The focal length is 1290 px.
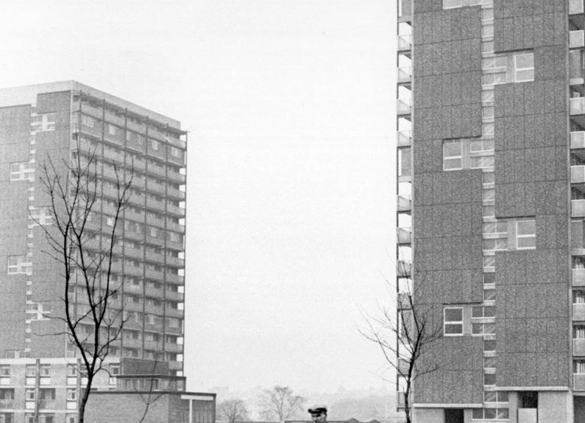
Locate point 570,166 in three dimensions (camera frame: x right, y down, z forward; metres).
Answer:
(16.85, -2.74, 78.23)

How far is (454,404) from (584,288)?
10.5 meters

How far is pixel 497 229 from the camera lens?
78.9 metres

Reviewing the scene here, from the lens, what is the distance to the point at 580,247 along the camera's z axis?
255 ft

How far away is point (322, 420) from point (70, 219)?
17.0 ft

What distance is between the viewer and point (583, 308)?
253 feet

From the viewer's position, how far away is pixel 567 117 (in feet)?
255

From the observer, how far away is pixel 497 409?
76.8 metres

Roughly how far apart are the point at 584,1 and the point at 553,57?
15.3ft

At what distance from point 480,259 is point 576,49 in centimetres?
1410

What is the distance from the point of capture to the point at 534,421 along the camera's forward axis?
248 feet

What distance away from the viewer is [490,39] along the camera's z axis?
262 ft

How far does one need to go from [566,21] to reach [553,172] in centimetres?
922

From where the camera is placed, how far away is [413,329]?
7458cm

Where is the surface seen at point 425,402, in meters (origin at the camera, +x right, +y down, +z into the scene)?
(8.08, 11.58, 78.27)

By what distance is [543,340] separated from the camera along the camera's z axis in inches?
3000

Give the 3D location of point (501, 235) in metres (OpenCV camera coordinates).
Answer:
(12.74, 1.46, 78.72)
